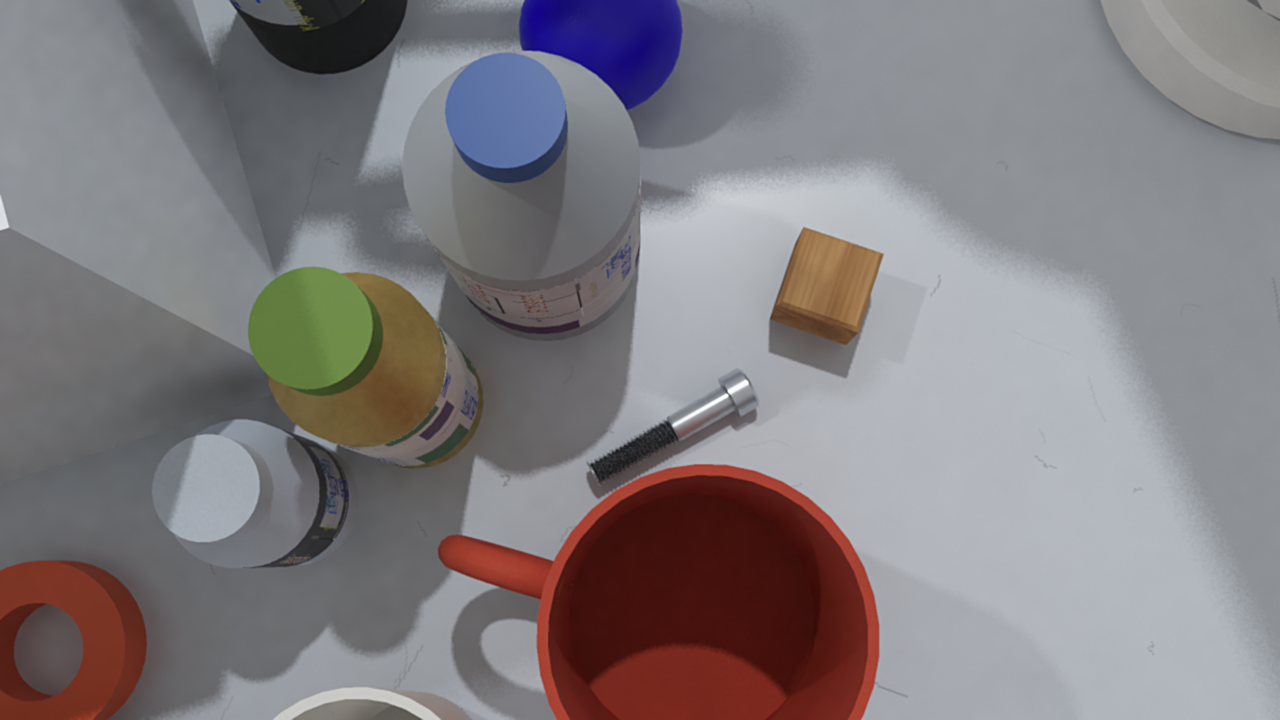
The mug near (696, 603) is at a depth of 0.44m.
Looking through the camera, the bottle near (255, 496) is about 0.36m away.
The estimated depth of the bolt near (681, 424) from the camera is 0.44m.
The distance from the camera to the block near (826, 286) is 0.44m.
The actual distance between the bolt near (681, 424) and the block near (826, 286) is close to 0.07m.
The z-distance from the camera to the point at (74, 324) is 0.31m.
